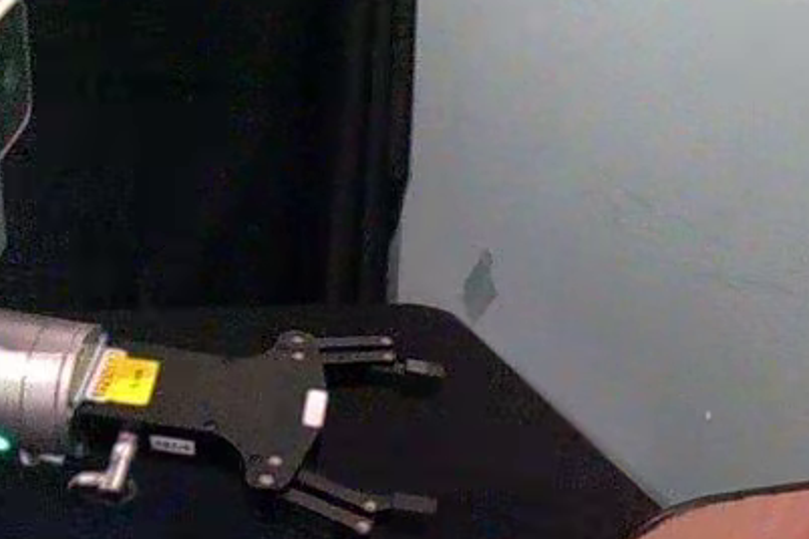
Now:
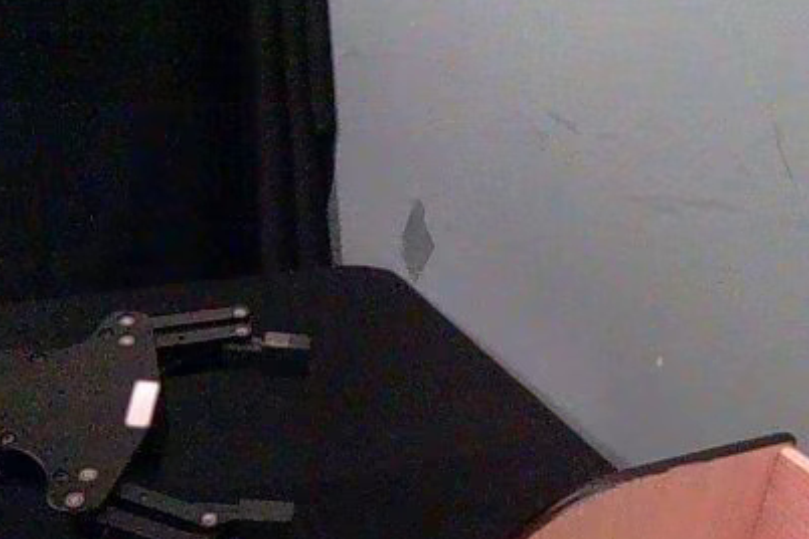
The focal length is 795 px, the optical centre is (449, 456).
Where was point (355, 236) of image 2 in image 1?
[414, 277]
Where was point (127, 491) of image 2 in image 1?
[304, 477]
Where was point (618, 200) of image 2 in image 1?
[683, 273]
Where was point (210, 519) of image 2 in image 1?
[371, 506]
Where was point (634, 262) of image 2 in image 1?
[693, 327]
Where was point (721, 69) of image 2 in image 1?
[786, 177]
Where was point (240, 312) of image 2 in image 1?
[386, 341]
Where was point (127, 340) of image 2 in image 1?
[299, 355]
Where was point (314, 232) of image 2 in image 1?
[376, 270]
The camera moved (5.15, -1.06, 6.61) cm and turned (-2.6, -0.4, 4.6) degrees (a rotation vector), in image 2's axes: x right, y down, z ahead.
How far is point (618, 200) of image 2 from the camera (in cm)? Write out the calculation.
In image 1: (683, 273)
Lens distortion: small
Without the rotation = (683, 273) rotated by (2.6, 0.4, -4.6) degrees = (675, 215)
Parallax in x = 675 - 618 = 57 px
Pixels from centre = 675 - 449 = 226 px
Depth = (focal length * move right - pixels from centre * move ahead) / parallax = (795 * 5.15 - 226 * 6.61) / 57 = (4094.25 - 1493.86) / 57 = 2600.39 / 57 = 45.6 cm
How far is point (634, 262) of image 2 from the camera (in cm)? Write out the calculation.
In image 1: (693, 327)
Lens distortion: small
Without the rotation = (693, 327) rotated by (2.6, 0.4, -4.6) degrees = (689, 270)
Parallax in x = 689 - 634 = 55 px
Pixels from centre = 689 - 449 = 240 px
Depth = (focal length * move right - pixels from centre * move ahead) / parallax = (795 * 5.15 - 240 * 6.61) / 55 = (4094.25 - 1586.4) / 55 = 2507.85 / 55 = 45.6 cm
